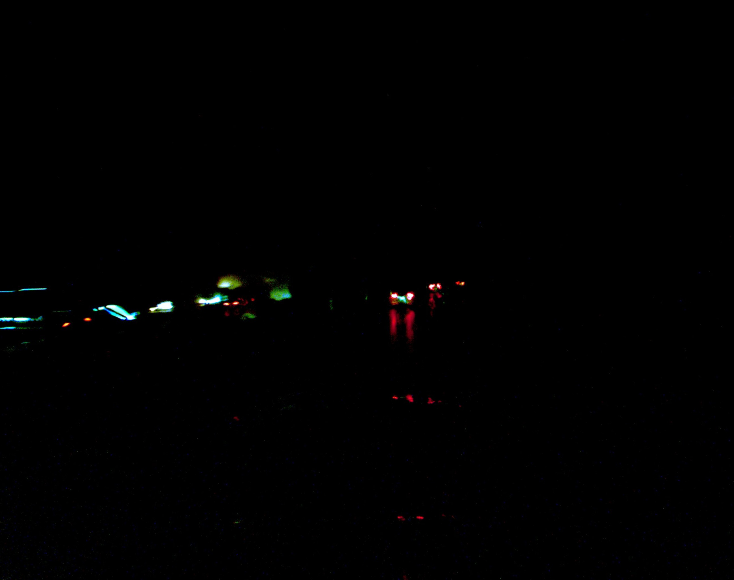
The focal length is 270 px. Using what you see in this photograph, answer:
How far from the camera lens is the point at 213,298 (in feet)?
32.6

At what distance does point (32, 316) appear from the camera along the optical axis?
2550 cm

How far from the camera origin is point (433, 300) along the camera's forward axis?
144 ft

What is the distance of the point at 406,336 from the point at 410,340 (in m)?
0.60

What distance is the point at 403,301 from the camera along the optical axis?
1946 centimetres

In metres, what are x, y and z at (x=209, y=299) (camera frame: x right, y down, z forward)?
(-5.90, 0.39, 9.95)

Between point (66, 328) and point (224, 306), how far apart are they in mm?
23986

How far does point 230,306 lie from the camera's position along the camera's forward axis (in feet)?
124

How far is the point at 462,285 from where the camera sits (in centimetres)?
5987

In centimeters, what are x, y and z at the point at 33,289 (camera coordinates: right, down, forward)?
(-3211, 14, 2602)

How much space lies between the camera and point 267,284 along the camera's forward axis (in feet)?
34.4

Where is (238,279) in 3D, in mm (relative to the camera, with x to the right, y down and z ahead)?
(-4968, -324, 10209)

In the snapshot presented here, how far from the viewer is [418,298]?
19475 mm

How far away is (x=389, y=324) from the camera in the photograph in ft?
37.5

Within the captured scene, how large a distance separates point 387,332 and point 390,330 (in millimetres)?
117
